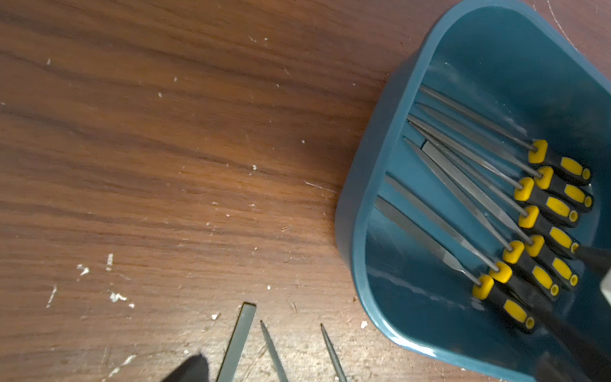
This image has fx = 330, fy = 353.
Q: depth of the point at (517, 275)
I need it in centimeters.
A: 22.9 centimeters
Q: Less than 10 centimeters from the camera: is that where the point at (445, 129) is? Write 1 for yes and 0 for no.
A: 0
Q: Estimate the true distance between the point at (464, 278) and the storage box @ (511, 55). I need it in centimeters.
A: 14.5 centimeters
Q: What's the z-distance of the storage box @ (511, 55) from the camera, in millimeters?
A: 176 millimeters
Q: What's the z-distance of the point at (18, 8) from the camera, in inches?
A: 6.5 inches
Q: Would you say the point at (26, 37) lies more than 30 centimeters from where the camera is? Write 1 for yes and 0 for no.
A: 0
